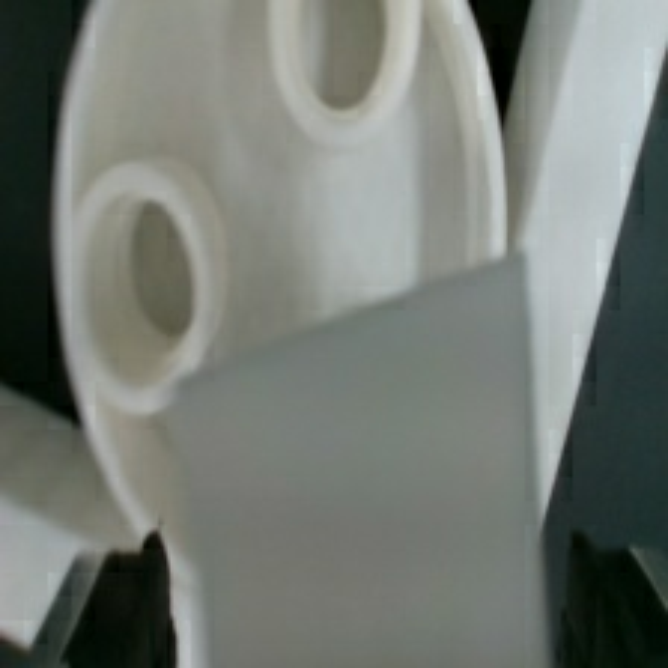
Question: Estimate, in the real 3D scene, the distance from the spot at (x=621, y=82) to the spot at (x=76, y=436). A rough figure will do.
Answer: 151 millimeters

Question: Estimate, in the real 3D scene, the distance from the spot at (x=165, y=475) to the spot at (x=547, y=618). A rough figure will do.
Answer: 118 millimeters

Question: Estimate, in the real 3D scene, the distance from the spot at (x=111, y=410) to the spot at (x=544, y=114). A rough figure will do.
Answer: 110 millimeters

Question: Could you estimate how far the spot at (x=568, y=67) is from the camera? A rough figure will do.
Answer: 103 millimeters

